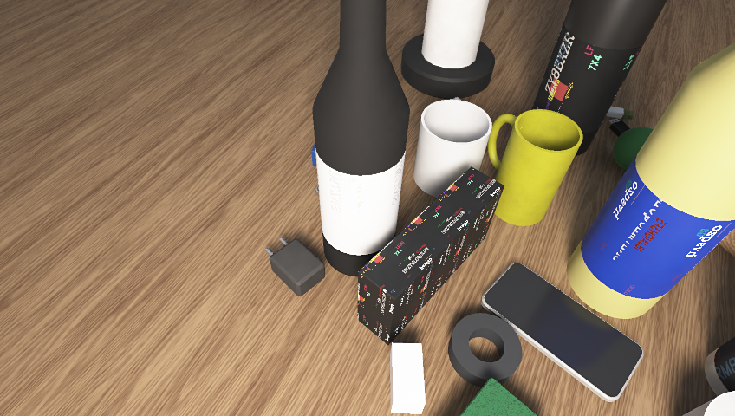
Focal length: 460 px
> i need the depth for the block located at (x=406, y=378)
Measured from the camera, the block located at (x=406, y=378) is 377 mm away.
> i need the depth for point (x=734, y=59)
Measured from the camera, point (x=734, y=59) is 285 mm away.
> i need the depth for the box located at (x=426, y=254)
Measured from the camera, the box located at (x=426, y=254) is 387 mm away.
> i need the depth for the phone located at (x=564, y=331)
Measured from the camera, the phone located at (x=564, y=331) is 431 mm away.
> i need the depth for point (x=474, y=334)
Measured from the camera, point (x=474, y=334) is 425 mm away.
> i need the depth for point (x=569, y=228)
Measured from the camera, point (x=569, y=228) is 522 mm away.
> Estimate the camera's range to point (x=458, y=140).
The distance between the lens and point (x=458, y=140) is 570 mm.
